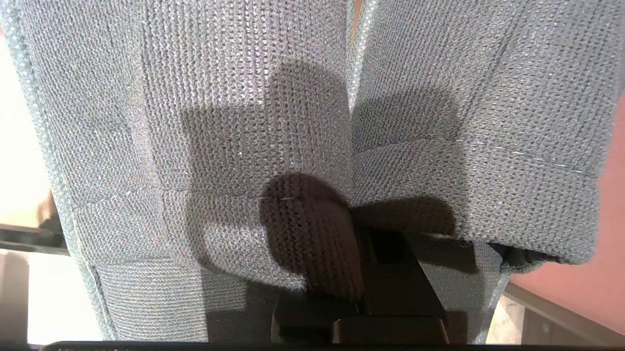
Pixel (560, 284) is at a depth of 451 millimeters.
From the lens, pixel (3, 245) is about 301 millimeters away.
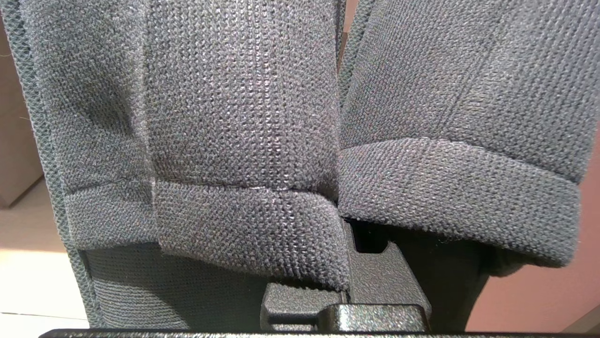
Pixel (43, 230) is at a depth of 847 millimeters.
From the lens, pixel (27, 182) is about 923 millimeters away.
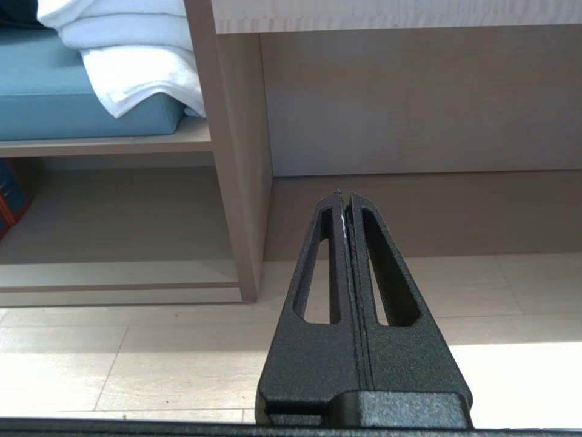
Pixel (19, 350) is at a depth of 881 millimeters.
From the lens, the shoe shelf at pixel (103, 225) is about 1076 millimeters away.
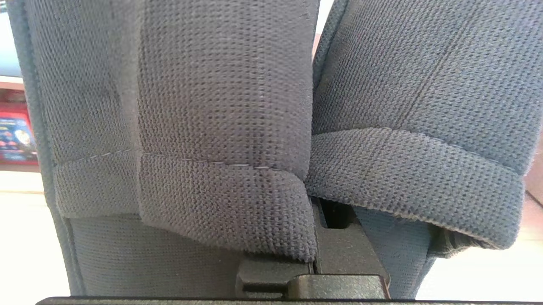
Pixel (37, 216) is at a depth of 825 millimeters.
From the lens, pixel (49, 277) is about 697 millimeters away.
